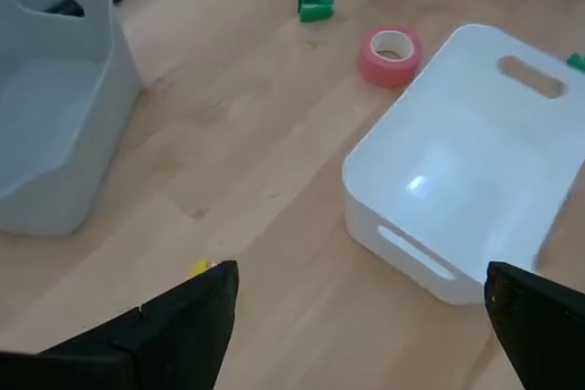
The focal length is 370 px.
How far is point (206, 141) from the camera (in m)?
0.33
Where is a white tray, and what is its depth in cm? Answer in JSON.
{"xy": [549, 148], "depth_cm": 32.9}
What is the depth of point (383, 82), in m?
0.36
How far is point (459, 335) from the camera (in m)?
0.27
